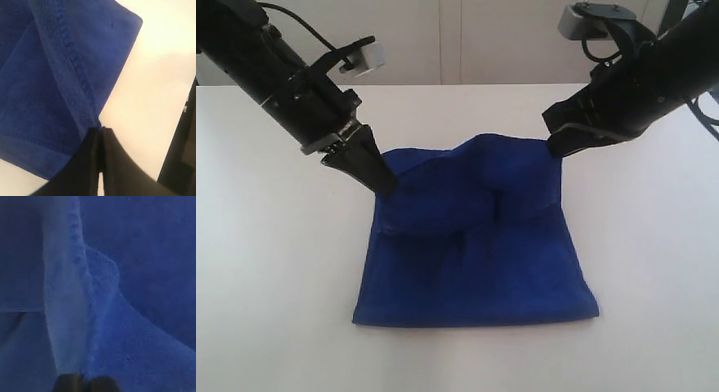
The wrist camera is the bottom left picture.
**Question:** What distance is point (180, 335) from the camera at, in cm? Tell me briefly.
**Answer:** From the viewpoint of this photo, point (180, 335) is 28.4 cm away.

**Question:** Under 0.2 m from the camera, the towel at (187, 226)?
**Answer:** No

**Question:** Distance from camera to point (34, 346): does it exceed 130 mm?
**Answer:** Yes

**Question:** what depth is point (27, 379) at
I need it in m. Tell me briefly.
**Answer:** The estimated depth of point (27, 379) from the camera is 0.298 m.

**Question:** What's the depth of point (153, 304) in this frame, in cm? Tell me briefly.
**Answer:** Point (153, 304) has a depth from the camera of 29.1 cm.

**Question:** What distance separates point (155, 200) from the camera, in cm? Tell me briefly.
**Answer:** The camera sees point (155, 200) at a depth of 30.0 cm.

